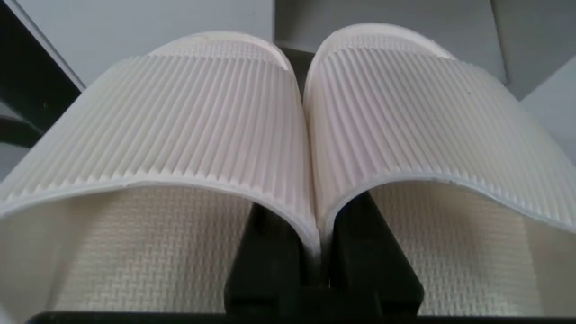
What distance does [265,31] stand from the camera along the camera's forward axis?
0.292 meters

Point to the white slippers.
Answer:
[207,107]
